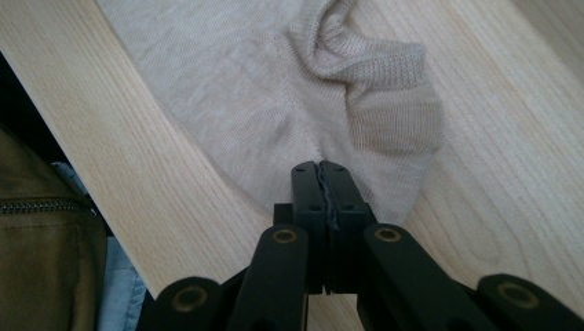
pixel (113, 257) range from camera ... 20.5 cm
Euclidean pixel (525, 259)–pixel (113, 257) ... 23.0 cm
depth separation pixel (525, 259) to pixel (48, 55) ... 2.6 cm
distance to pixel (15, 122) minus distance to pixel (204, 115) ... 8.6 cm
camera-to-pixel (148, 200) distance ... 12.1 cm
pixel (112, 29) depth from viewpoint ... 12.7 cm
